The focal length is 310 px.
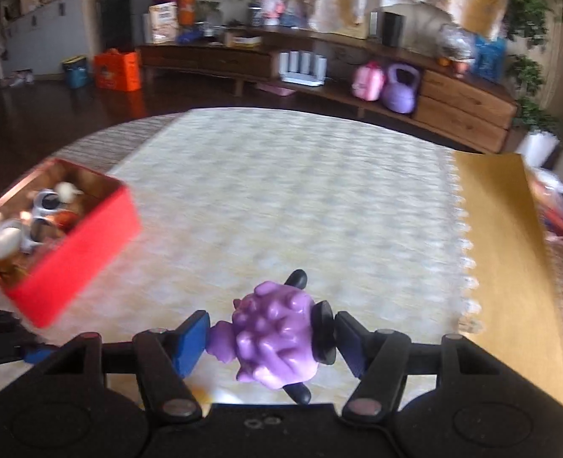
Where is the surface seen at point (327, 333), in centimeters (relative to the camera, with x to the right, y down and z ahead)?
(1.8, 4.1, 11.9)

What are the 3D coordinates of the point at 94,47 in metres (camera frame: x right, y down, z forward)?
(-1.666, -1.663, 2.121)

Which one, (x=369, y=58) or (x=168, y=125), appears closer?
(x=168, y=125)

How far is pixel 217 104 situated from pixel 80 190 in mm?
1614

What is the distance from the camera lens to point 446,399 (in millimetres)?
53

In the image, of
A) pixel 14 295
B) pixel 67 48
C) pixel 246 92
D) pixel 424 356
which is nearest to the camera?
pixel 424 356

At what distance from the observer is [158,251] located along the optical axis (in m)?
0.332

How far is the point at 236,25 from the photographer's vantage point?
1.720m

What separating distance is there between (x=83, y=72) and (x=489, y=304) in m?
3.155

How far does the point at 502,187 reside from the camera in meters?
0.471

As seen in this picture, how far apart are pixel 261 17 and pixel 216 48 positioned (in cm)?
34.8

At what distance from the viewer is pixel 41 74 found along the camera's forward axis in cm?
261.2

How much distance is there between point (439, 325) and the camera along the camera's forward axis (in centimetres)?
28.2

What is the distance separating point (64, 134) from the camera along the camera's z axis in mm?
1599

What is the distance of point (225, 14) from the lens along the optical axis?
6.049ft

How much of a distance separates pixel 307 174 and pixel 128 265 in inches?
10.89

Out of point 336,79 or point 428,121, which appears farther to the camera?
point 336,79

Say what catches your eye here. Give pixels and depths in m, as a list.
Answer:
- red box (77, 251): 0.265 m
- purple knobbly toy (280, 331): 0.117 m
